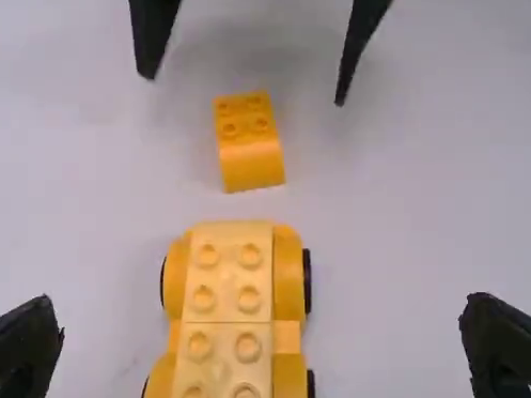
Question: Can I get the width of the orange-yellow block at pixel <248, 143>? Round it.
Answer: It measures about 0.03 metres.

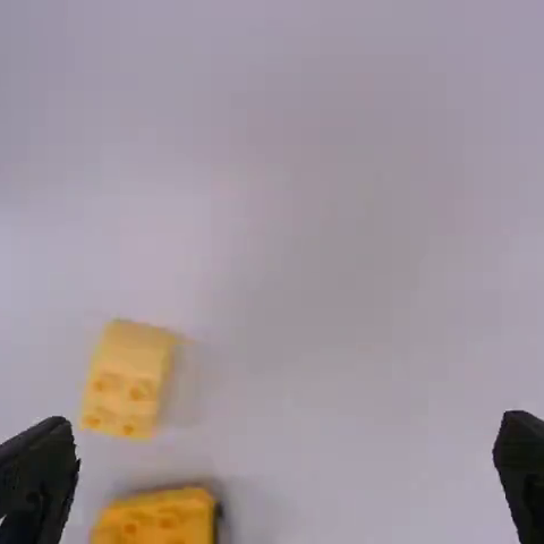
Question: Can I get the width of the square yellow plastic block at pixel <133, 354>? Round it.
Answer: It measures about 0.03 metres.

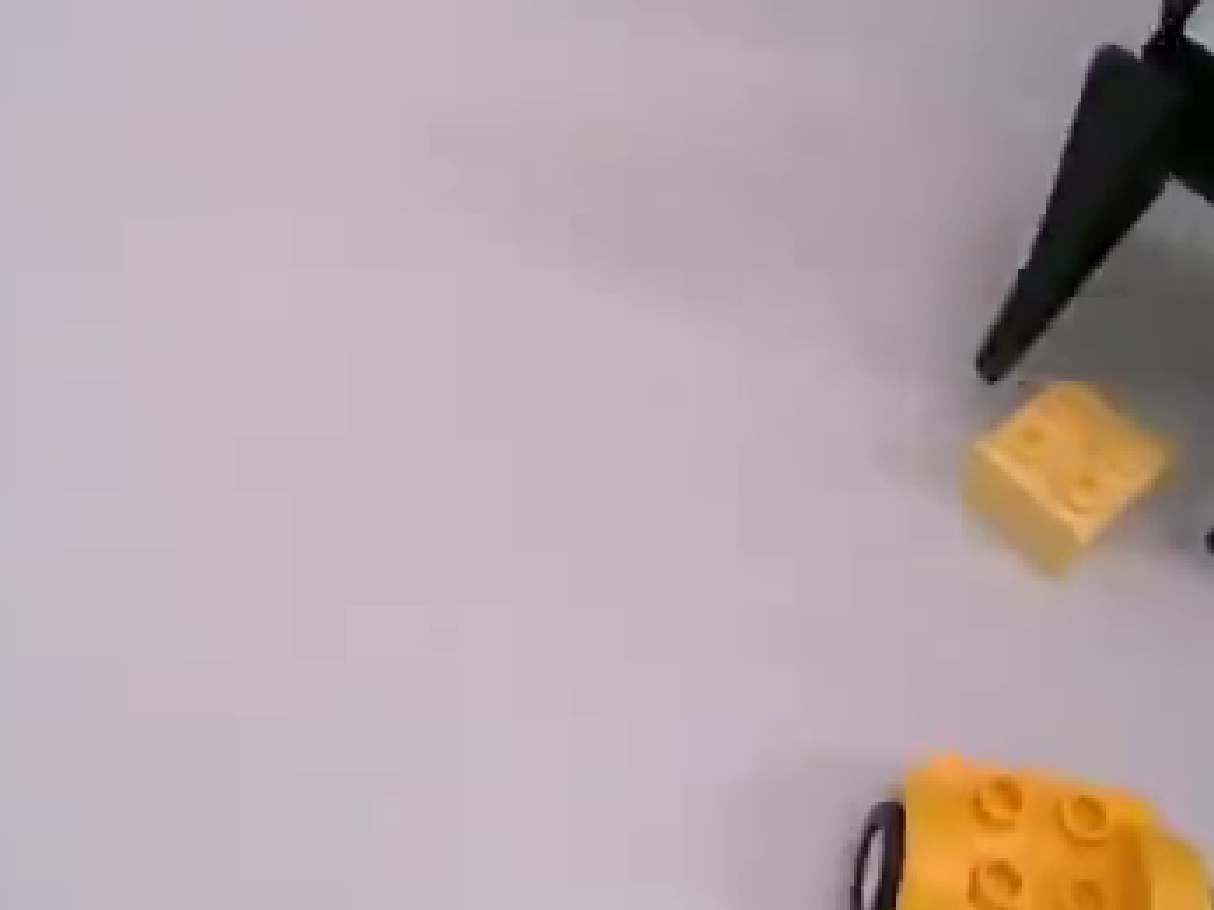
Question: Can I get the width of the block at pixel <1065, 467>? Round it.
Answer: It measures about 0.04 metres.

